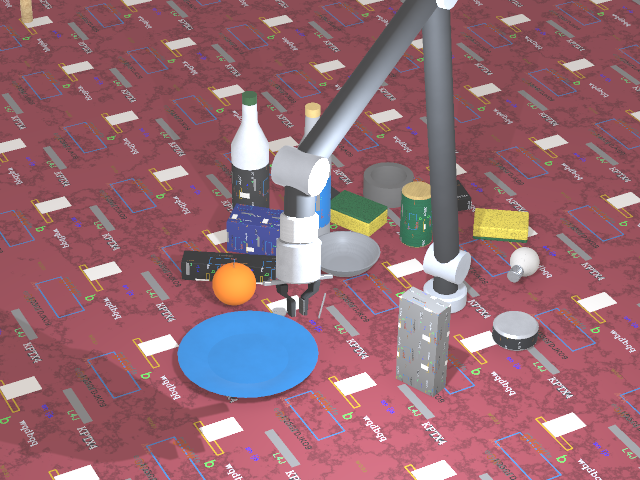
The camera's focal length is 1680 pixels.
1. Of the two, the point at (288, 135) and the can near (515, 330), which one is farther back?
the point at (288, 135)
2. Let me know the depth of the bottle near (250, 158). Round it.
about 3.3 m
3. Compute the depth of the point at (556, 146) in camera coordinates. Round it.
about 3.7 m
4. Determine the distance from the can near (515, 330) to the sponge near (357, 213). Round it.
about 0.5 m
